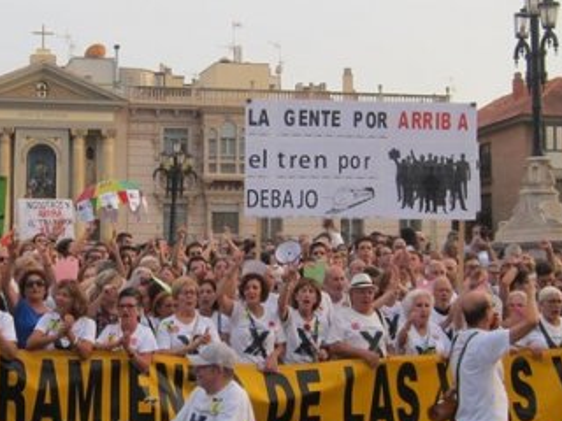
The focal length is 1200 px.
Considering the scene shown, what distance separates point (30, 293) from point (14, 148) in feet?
176

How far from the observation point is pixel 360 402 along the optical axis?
9.64 m

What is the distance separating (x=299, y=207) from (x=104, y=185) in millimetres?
12168

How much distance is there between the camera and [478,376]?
7662mm

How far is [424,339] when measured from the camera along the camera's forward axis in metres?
10.0

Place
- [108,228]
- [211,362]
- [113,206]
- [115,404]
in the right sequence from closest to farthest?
[211,362], [115,404], [113,206], [108,228]

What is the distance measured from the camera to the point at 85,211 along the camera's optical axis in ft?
76.7

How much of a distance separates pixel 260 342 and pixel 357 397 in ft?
2.93

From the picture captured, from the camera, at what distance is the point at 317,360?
975 cm

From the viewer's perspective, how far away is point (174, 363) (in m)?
9.20

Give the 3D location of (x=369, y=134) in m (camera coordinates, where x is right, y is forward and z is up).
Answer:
(0.98, 13.51, 0.85)

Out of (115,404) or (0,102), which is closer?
(115,404)

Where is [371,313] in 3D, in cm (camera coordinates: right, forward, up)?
(72, 974, -83)

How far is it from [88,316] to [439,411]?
2.96 metres

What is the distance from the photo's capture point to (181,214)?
6434cm

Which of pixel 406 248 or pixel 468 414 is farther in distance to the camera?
pixel 406 248

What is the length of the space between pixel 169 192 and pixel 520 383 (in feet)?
165

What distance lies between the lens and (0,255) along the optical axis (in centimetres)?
1256

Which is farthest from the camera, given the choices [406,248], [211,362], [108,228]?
[108,228]

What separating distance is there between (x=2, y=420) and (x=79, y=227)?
46997 mm

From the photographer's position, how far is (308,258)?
1336 centimetres

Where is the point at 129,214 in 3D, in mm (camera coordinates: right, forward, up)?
(-7723, 60580, -223)

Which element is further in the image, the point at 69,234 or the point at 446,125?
the point at 69,234
